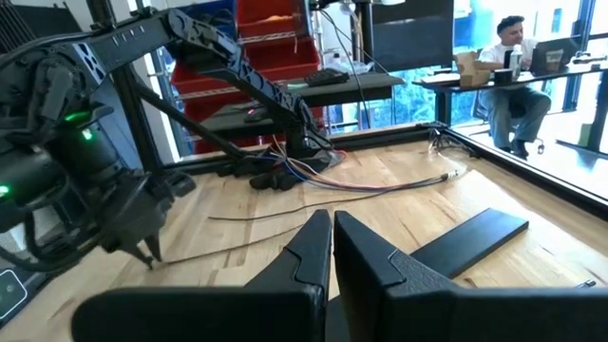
[request] Alignment to the black strip near (x=467, y=243), two components please: lateral and vertical.
A: 183 millimetres to the left; 151 millimetres down
B: 183 millimetres to the right; 151 millimetres down
C: 183 millimetres to the left; 151 millimetres up
D: 183 millimetres to the right; 151 millimetres up
[reply] B: 183 millimetres to the right; 151 millimetres down
[request] how much further forward from the fingertips to the black strip near (x=467, y=243)
A: 118 millimetres
B: 214 millimetres
[reply] B: 214 millimetres
